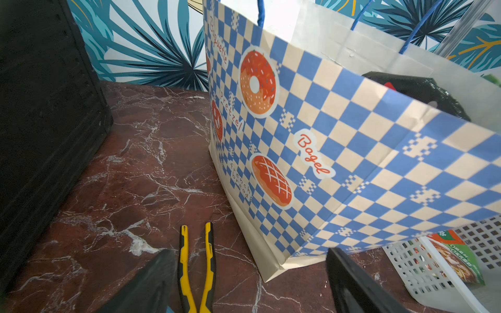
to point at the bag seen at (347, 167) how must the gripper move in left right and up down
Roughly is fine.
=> 6cm to the right / 3cm up
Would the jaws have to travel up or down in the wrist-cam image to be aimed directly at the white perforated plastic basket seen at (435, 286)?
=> down
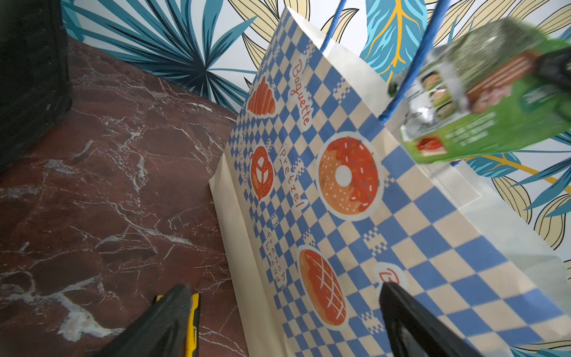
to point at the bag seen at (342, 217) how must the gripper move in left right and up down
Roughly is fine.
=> 4cm to the right / 1cm up
